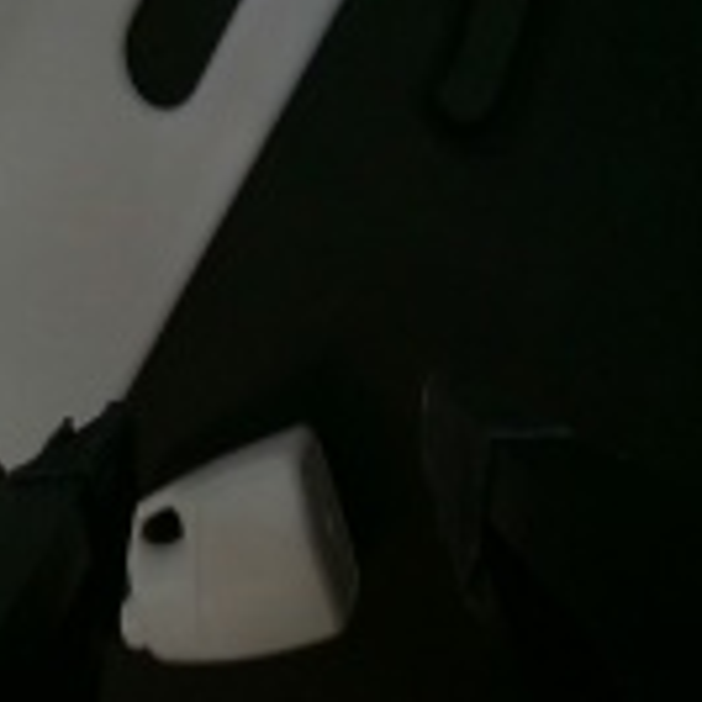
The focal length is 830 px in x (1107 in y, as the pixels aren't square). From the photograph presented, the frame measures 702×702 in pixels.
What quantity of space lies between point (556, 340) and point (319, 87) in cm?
7.9

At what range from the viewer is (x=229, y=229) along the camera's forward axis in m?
0.228

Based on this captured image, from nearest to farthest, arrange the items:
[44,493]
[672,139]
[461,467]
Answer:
[44,493] < [461,467] < [672,139]

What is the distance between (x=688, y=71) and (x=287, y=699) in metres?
0.171

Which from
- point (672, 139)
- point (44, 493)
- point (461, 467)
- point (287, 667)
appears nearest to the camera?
point (44, 493)

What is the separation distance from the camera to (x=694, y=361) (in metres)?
0.220

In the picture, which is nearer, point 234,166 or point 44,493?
point 44,493

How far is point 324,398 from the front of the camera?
235mm

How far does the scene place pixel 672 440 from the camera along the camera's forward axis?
224 millimetres

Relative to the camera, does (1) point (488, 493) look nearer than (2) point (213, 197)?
Yes

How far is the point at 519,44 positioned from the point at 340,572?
10.9 cm

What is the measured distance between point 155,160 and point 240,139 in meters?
0.025

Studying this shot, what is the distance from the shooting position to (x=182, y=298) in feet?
0.768

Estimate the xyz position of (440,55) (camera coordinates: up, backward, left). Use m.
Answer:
(0.056, -0.212, -0.022)

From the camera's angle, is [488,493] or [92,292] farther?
[92,292]

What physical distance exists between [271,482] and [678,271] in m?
0.109

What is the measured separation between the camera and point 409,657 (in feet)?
0.811

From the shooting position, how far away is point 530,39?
20.9 cm

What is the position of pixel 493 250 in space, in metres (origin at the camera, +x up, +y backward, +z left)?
(0.020, -0.221, -0.036)

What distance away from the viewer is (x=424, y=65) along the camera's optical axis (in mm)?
213

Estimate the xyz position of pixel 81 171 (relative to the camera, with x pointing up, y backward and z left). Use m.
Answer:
(0.038, -0.228, 0.077)

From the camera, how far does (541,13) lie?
208 millimetres
